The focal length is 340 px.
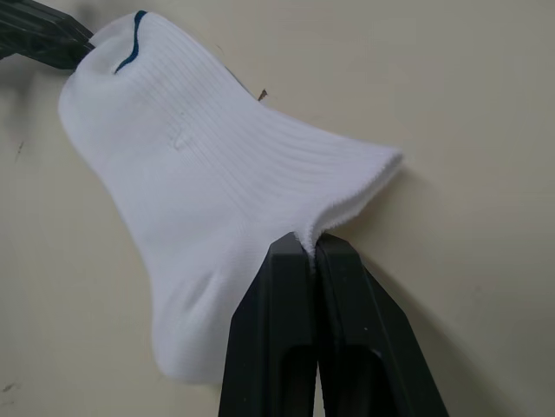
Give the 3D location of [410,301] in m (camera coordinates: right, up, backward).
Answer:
(0.038, -0.027, -0.097)

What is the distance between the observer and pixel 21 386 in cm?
13.2

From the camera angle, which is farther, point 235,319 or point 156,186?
point 156,186

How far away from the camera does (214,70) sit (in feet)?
0.529

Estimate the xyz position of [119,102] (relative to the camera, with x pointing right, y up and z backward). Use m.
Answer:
(-0.081, 0.052, -0.171)

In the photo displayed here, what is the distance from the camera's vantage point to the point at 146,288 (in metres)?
0.129

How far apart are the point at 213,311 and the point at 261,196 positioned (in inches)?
1.67

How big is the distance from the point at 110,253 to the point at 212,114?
7.5 centimetres

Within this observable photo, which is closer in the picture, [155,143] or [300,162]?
[300,162]

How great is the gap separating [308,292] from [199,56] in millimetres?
144

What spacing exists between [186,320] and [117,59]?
16.1 cm

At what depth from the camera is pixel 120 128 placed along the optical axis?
16.8 centimetres

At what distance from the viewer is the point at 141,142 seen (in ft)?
0.528

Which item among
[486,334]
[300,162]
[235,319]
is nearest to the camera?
[235,319]

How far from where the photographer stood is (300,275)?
0.070m

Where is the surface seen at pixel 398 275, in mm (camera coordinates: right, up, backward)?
(36, -21, -100)

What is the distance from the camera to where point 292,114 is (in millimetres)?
138

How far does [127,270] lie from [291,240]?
82mm

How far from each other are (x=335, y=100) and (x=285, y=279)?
88 mm

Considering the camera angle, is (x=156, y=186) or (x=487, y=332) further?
(x=156, y=186)

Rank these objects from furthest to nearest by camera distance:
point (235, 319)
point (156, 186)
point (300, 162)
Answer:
point (156, 186) > point (300, 162) > point (235, 319)

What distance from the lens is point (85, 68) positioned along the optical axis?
193 mm

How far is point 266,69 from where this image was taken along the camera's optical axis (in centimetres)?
15.6
